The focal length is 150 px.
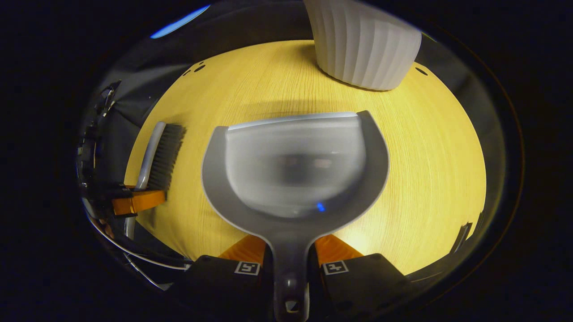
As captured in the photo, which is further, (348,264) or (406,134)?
(406,134)

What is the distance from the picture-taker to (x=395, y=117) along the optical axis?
7.19 inches

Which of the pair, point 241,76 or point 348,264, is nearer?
point 348,264

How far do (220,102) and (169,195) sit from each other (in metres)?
0.240

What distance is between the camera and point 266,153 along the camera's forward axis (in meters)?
0.177

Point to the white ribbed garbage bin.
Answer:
(362, 44)

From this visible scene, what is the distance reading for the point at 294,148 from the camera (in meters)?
0.172

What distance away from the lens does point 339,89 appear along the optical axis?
21.4 centimetres

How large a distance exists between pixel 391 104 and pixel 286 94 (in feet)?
0.650

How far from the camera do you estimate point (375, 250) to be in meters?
0.135

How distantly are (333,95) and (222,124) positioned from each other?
20.3 cm

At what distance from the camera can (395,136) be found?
0.175 metres

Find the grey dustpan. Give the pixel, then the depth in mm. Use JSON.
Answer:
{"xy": [293, 172], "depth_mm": 167}

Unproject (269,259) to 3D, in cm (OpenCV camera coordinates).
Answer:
(-1.3, 7.6, 8.0)

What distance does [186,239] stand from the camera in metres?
0.178

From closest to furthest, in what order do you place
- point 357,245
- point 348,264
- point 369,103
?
point 348,264 → point 357,245 → point 369,103

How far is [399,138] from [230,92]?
336mm

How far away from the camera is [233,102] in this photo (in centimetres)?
24.1

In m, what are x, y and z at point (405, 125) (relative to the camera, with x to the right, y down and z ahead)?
(0.205, -0.077, 0.175)
